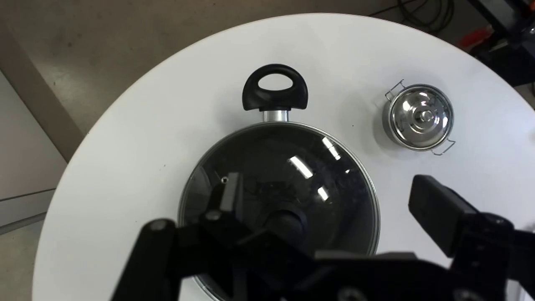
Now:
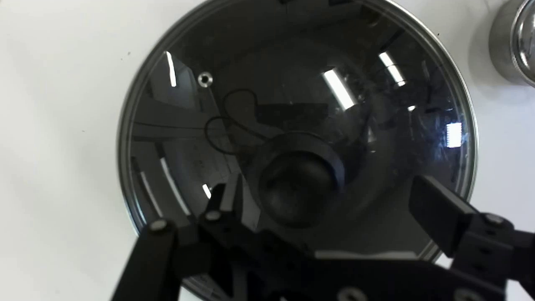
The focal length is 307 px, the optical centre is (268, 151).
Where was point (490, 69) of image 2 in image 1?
[388, 140]
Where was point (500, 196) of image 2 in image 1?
hidden
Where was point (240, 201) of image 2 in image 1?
on the gripper
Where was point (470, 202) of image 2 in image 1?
[402, 225]
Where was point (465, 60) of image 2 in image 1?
[373, 137]
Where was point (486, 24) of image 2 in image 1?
[379, 115]
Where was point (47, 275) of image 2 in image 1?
out of view
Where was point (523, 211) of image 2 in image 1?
hidden
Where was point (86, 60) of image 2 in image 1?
[134, 174]
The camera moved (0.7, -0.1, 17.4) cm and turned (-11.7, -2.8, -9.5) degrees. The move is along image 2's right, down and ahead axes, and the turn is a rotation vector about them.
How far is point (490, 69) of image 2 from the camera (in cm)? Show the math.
In image 1: (388, 140)
Lens distortion: small
With the camera's turn undone = (388, 140) rotated by (11.7, 2.8, 9.5) degrees = (414, 98)
Disparity in x = 414 - 490 = -76 px
Pixels from centre = 414 - 268 = 146 px
Depth = (focal length × move right - pixels from centre × move ahead) / disparity = (307 × 0.7 - 146 × 17.4) / (-76) = (214.9 - 2540.4) / (-76) = -2325.5 / (-76) = 30.6 cm
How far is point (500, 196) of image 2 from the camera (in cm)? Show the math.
In image 1: hidden, so can't triangulate
Estimated depth ≈ 33.8 cm
